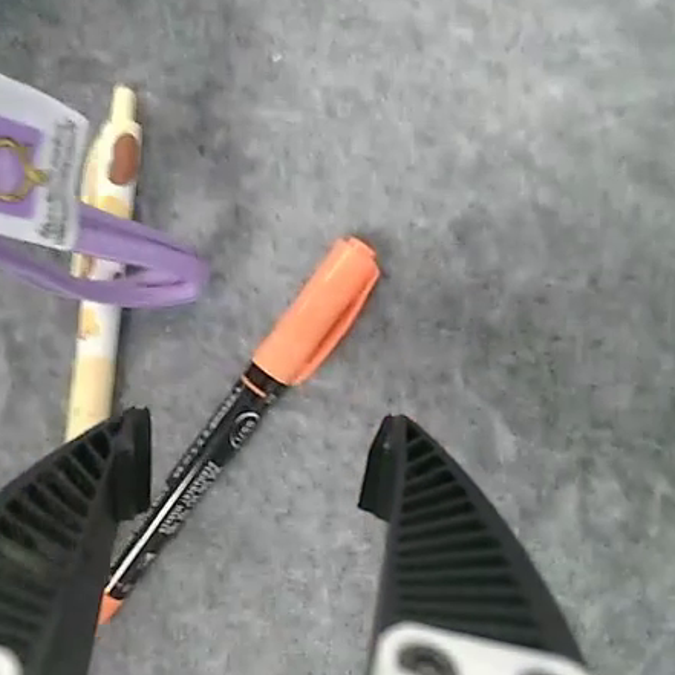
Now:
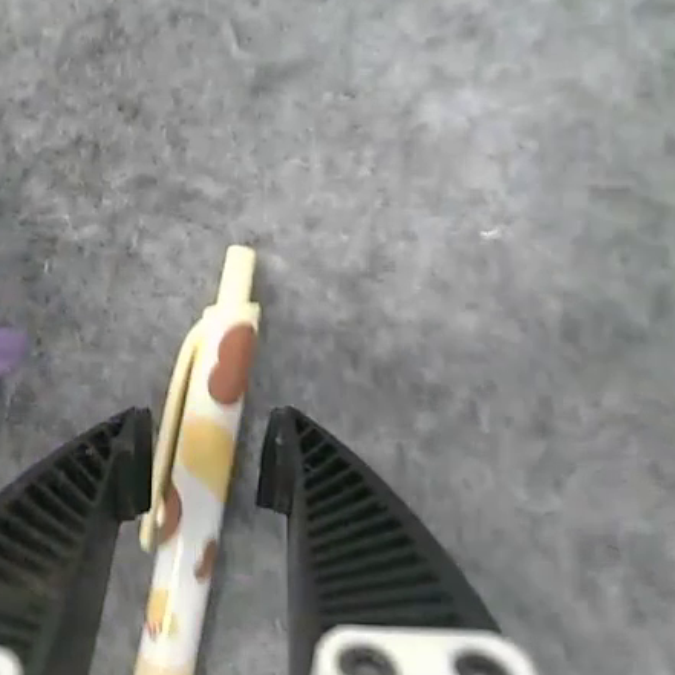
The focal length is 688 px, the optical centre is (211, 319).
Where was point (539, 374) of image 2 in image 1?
[315, 147]
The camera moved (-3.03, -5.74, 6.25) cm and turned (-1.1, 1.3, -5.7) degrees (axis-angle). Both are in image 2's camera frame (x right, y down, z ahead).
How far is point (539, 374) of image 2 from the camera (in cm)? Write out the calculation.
In image 1: (315, 147)
Lens distortion: small
Without the rotation = (315, 147) rotated by (1.1, -1.3, 5.7) degrees = (317, 144)
Parallax in y = 144 - 374 = -230 px
Pixels from centre = 144 - 319 = -175 px
Depth = (focal length * move down - pixels from centre * move ahead) / parallax = (688 * (-5.74) - (-175) * 6.25) / (-230) = (-3949.12 - (-1093.75)) / (-230) = -2855.37 / (-230) = 12.4 cm
